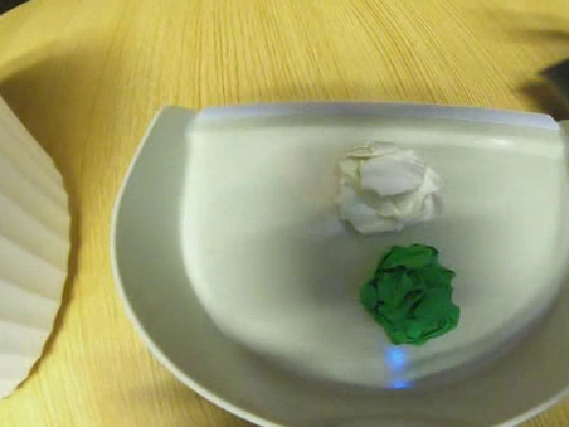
the pale grey dustpan seen at column 258, row 297 depth (from camera) - 17 cm
depth to the green paper ball seen at column 409, row 294 - 15 cm
the spot at pixel column 557, row 144 range from camera - 16 cm
depth at the white paper ball seen at column 388, row 188 - 16 cm
depth reading for the spot at pixel column 519, row 386 - 11 cm
